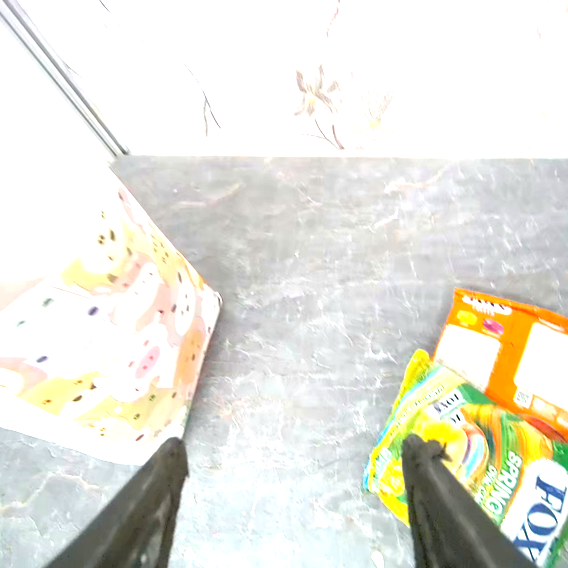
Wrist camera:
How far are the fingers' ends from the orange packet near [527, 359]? It measures 0.295 meters.
